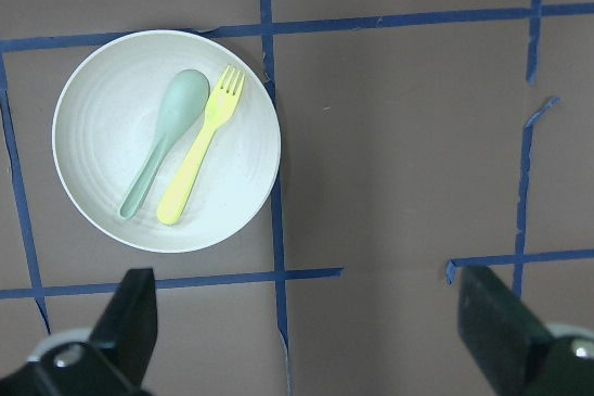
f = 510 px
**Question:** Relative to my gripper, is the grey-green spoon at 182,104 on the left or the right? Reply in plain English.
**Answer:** From the hand's current position, the grey-green spoon at 182,104 is to the left.

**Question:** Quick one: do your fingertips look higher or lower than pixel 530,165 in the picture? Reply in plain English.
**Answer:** In the picture, the fingertips appear lower than pixel 530,165.

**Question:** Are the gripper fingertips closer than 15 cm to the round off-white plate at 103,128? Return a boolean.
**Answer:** False

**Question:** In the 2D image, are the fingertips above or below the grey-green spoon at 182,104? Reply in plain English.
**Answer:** In the 2D image, the fingertips are below the grey-green spoon at 182,104.

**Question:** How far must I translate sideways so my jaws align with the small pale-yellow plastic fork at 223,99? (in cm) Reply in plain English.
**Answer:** To line the gripper up with the small pale-yellow plastic fork at 223,99, it needs to move 6 cm to the left.

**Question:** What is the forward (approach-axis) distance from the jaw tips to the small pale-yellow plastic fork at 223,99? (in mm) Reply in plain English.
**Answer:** Ignoring sideways offset, the small pale-yellow plastic fork at 223,99 is ahead of the fingertips along the tool axis by 305 mm.

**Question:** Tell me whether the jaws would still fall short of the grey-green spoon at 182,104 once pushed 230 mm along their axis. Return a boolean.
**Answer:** True

